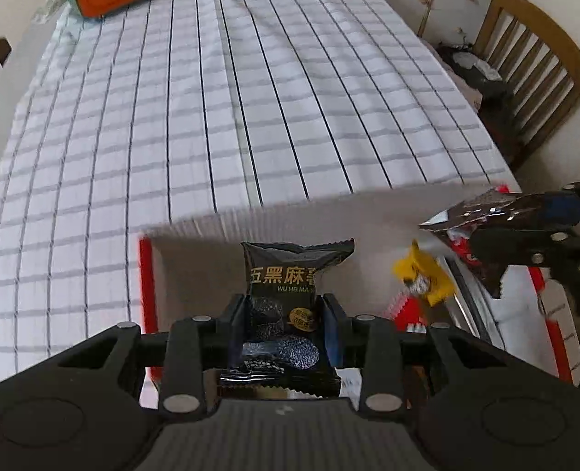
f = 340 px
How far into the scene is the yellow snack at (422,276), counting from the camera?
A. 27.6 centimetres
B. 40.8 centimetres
A. 27.6 centimetres
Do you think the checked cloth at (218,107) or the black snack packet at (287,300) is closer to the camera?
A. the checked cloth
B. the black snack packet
B. the black snack packet
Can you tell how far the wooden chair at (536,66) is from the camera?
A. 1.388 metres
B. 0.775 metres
B. 0.775 metres
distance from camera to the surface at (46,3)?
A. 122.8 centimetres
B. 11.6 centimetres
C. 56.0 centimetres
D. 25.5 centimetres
C. 56.0 centimetres
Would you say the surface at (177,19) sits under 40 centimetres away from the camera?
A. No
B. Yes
A. No
